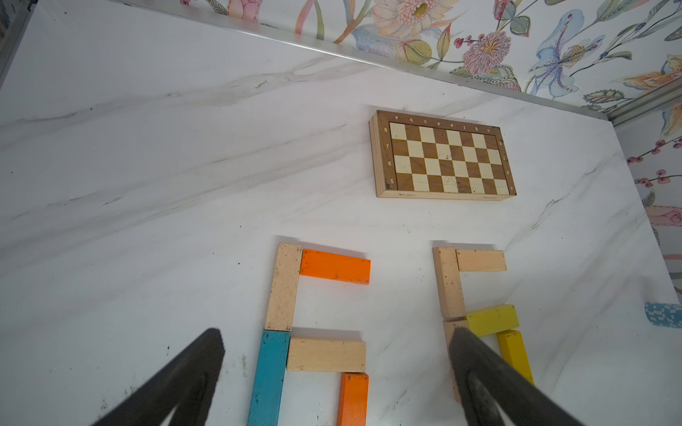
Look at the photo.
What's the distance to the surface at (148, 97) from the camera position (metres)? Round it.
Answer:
0.30
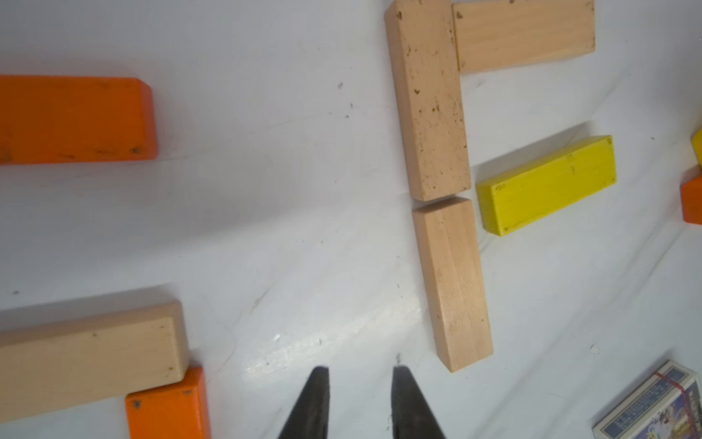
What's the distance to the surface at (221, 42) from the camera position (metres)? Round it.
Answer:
0.13
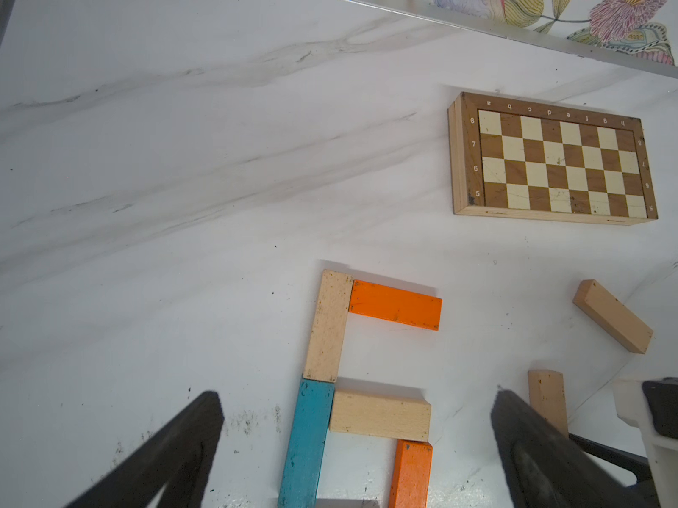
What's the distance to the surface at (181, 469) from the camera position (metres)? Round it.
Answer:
0.08
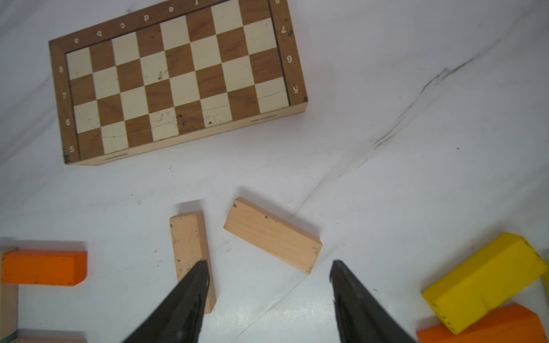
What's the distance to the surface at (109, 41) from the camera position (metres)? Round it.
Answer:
0.19
